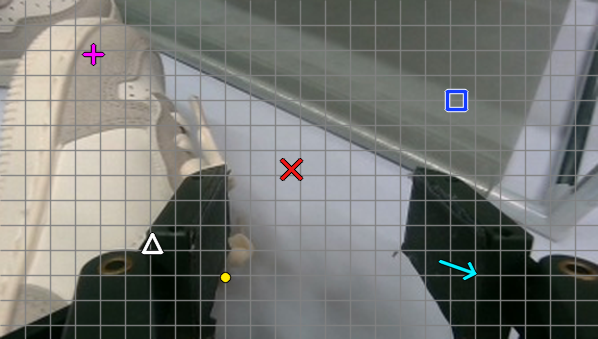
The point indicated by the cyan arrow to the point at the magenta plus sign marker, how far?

139 millimetres

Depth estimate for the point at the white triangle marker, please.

68 millimetres

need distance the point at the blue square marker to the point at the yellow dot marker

169 millimetres

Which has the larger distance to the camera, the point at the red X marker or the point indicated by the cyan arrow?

the point at the red X marker

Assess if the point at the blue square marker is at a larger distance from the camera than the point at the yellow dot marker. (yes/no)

yes

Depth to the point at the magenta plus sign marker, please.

137 millimetres

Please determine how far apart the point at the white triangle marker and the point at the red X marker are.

132 millimetres

